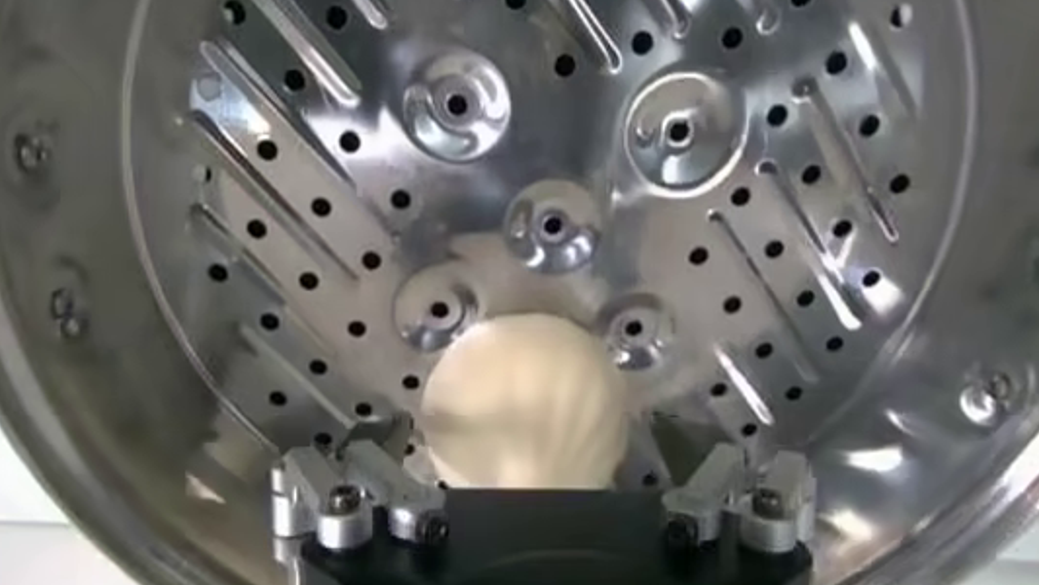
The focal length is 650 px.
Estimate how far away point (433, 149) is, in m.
0.211
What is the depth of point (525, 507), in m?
0.162
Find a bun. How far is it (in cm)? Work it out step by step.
Position in the image: (521, 404)
Edges: (422, 400), (630, 400)
Apparent span = 630 - 422 = 208 px
Physical span ≈ 7.9 cm
Distance from the camera = focal length * physical span / apparent span = 650 * 7.9 / 208 = 24.7 cm
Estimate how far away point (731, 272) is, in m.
0.230
